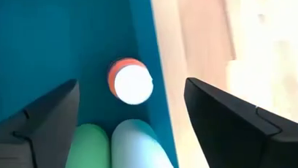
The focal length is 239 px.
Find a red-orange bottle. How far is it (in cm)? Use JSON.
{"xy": [131, 83], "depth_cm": 16.2}
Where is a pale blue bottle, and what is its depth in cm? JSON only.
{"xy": [137, 153], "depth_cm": 17.3}
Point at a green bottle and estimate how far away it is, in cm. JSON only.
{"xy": [90, 153], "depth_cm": 18.8}
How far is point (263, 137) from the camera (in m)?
0.061
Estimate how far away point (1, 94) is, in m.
0.262
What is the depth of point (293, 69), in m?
0.269
